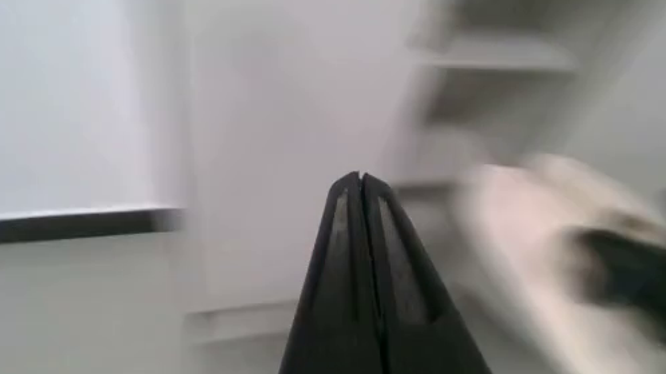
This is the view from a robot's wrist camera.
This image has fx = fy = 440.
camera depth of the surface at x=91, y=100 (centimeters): 30.9
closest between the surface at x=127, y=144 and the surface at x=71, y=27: surface at x=71, y=27
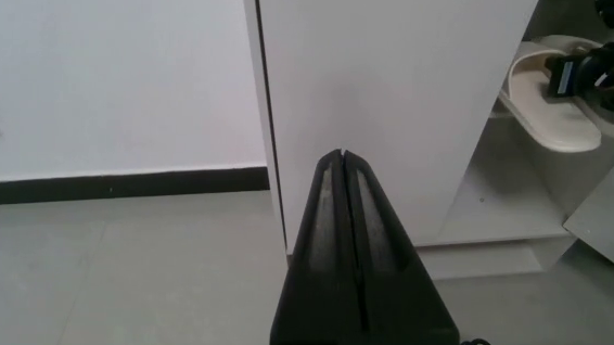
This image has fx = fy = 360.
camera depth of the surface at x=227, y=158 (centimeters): 69.2
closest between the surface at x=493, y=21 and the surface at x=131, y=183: surface at x=493, y=21
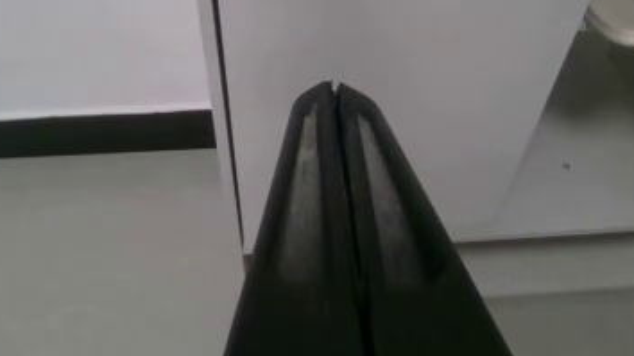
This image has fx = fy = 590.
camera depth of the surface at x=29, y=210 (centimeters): 68.3
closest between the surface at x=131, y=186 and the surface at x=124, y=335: surface at x=124, y=335
